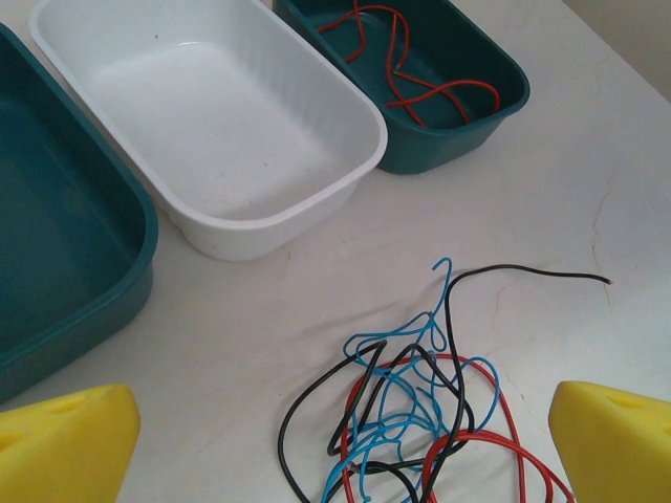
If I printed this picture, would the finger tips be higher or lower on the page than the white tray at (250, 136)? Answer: Lower.
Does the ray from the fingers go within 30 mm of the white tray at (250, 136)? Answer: Nope.
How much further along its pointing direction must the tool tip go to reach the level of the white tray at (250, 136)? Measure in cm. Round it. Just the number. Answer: 28
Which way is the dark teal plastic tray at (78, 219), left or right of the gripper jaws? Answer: left
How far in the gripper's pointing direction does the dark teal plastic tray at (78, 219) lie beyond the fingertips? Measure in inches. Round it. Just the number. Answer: 7
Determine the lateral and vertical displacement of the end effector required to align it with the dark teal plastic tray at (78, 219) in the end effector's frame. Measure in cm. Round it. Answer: 17 left / 3 down
